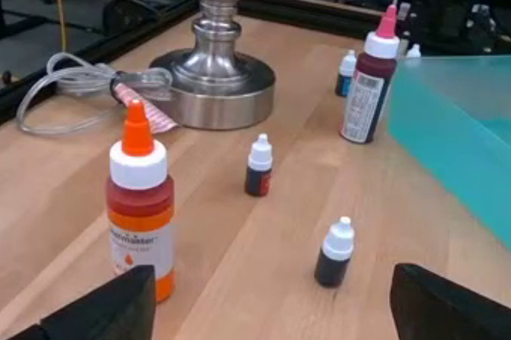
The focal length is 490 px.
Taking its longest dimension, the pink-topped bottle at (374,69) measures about 0.120 metres.
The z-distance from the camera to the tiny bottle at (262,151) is 0.358 metres.
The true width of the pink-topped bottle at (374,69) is 0.032 metres.
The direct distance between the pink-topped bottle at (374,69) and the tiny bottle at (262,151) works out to 0.135 metres.
